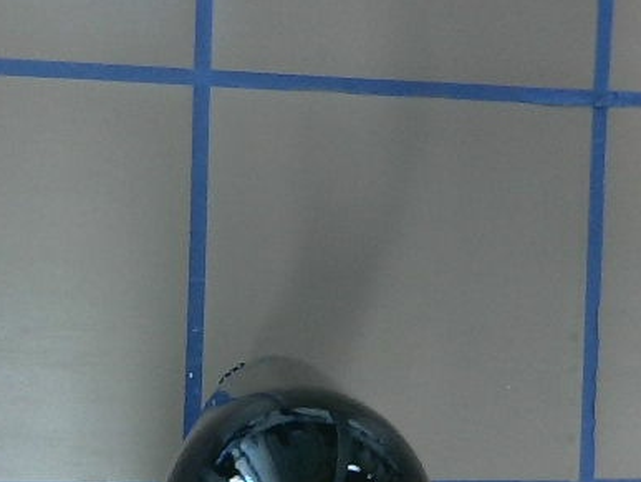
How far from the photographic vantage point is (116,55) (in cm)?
43.4

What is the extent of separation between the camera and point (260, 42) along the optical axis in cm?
45.1

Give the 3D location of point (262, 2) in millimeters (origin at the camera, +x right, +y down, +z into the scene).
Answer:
(-34, -140, 452)

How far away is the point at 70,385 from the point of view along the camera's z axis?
0.423m

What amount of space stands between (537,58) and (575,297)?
14.7 centimetres

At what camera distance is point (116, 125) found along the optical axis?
1.421ft

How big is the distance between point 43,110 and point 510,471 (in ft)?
1.144

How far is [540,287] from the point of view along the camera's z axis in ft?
1.571

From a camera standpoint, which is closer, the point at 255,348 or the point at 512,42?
the point at 255,348

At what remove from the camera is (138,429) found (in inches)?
16.91

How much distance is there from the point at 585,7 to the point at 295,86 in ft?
0.617

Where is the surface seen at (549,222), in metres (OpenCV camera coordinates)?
(0.138, -0.011, 0.481)

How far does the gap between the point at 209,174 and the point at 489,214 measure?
0.559ft

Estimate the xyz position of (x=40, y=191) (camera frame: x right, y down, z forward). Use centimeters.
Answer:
(-15.9, -2.8, 42.3)

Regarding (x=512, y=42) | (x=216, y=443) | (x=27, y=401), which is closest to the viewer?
(x=216, y=443)

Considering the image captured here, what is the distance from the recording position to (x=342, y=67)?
1.507ft

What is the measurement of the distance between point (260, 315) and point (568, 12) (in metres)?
0.265

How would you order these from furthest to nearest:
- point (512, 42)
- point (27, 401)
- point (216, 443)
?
point (512, 42) > point (27, 401) > point (216, 443)

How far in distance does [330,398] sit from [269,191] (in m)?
0.262

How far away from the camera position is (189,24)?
0.443m

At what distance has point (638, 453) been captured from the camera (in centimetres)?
48.8

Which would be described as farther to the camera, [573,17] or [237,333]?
[573,17]

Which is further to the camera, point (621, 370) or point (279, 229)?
point (621, 370)
